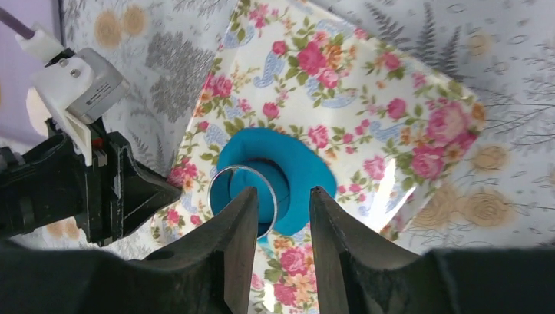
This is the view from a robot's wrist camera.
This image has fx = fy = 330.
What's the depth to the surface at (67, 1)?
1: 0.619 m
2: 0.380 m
2
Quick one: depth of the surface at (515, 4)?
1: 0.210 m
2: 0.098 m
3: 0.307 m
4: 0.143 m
1
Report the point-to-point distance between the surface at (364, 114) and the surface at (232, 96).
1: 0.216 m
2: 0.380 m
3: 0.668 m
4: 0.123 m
4
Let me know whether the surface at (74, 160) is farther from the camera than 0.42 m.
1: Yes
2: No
2
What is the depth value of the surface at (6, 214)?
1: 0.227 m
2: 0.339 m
1
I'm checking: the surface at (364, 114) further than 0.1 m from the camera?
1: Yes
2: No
1
